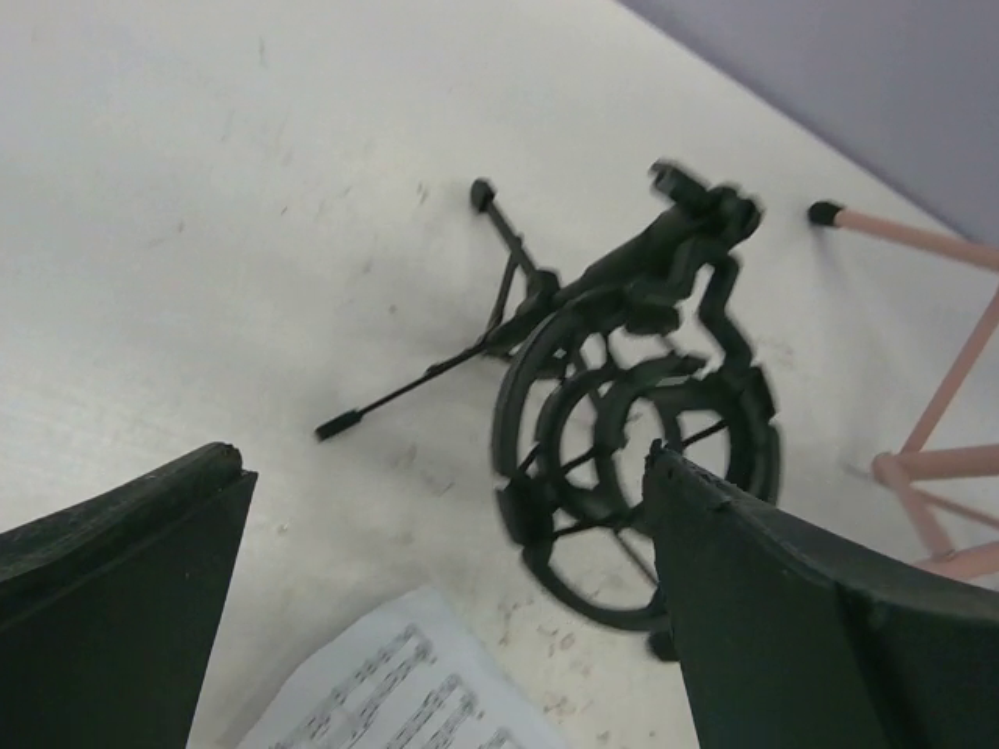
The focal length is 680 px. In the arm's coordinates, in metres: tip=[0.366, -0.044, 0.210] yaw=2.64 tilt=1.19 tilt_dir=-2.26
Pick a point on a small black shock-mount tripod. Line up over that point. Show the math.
Small black shock-mount tripod: pixel (626, 295)
Spot straight below the gripper: (282, 515)
Gap right in the image ≈ 0.064 m
Gap up in the image ≈ 0.054 m
Image right, in the arm's axes = (cos(yaw), sin(yaw)) = (cos(2.64), sin(2.64)) = (-0.877, 0.481)
Image up, in the arm's axes = (-sin(yaw), cos(yaw)) = (-0.481, -0.877)
Move = gap right × image right + gap up × image up = 0.064 × (-0.877, 0.481) + 0.054 × (-0.481, -0.877) = (-0.082, -0.017) m
New position = tip + move = (0.366, -0.044) + (-0.082, -0.017) = (0.284, -0.061) m
Distance to move = √((-0.082)² + (-0.017)²) = 0.084 m
Lined up to begin with (within 0.02 m)? 0.084 ≥ 0.02, so no
